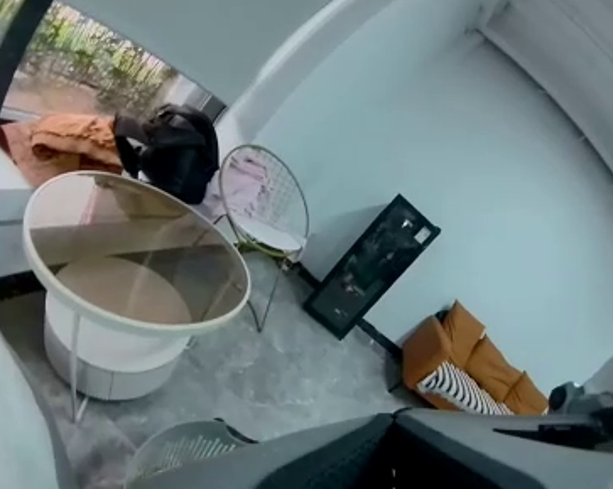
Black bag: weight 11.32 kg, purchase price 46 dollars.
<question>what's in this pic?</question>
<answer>A tilted view of a room with a round glass-topped table, a wire-backed chair, a dark cabinet and a brown sofa.</answer>
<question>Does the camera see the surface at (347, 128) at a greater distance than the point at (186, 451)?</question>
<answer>yes</answer>
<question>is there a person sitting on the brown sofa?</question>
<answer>No, nobody is sitting on the sofa.</answer>
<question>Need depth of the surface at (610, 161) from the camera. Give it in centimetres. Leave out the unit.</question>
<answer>125</answer>
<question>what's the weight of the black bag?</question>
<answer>The black bag weighs 11.32 kg.</answer>
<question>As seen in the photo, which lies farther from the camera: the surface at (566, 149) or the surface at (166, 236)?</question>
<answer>surface at (566, 149)</answer>
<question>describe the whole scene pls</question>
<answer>The camera is tilted, showing a room with pale walls and a grey floor. A round glass-topped table with a white cylindrical piece under it is on the left, near a black bag and an orange-brown cloth by a window. A wire-backed chair, a dark cabinet and a brown sofa with a striped cushion are further back, and dark equipment fills the bottom edge.</answer>
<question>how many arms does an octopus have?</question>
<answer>An octopus has eight arms.</answer>
